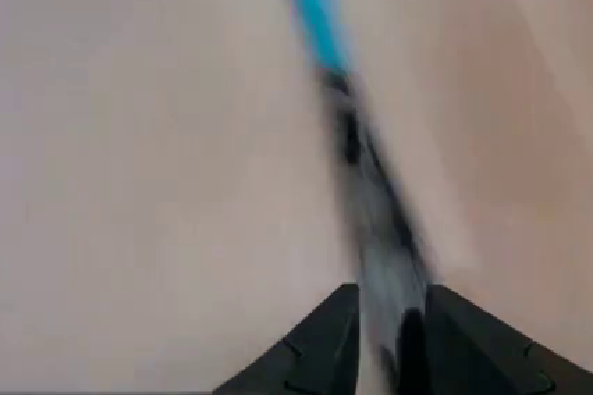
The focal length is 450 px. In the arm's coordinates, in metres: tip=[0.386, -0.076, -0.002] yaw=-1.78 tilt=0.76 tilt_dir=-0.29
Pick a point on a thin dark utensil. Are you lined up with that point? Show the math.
Thin dark utensil: at (370, 217)
Spot straight below the gripper: (388, 315)
Error right in the image: about -0.004 m
Error up in the image: about 0.029 m
Image right, in the arm's axes = (cos(yaw), sin(yaw)) = (cos(-1.78), sin(-1.78)) = (-0.208, -0.978)
Image up, in the arm's axes = (-sin(yaw), cos(yaw)) = (0.978, -0.208)
Move = error right * image right + error up * image up = -0.004 * (-0.208, -0.978) + 0.029 * (0.978, -0.208) = (0.029, -0.002) m
Target = tip + move = (0.386, -0.076) + (0.029, -0.002) = (0.415, -0.078) m
Length of the move = sqrt(0.029^2 + (-0.002)^2) = 0.029 m
Lined up (within 0.02 m)? 0.029 >= 0.02, so no
